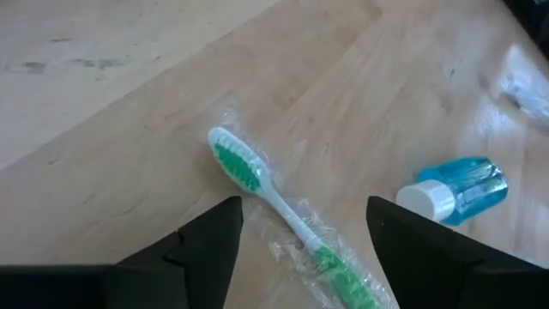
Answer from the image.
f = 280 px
How much lateral travel brings the tool tip in line with the brush at (279, 202), in centimetres?
0.9 cm left
what's the forward distance to the brush at (279, 202) from the fingertips along the approach axis
Give it in centimetres.
0.8 cm
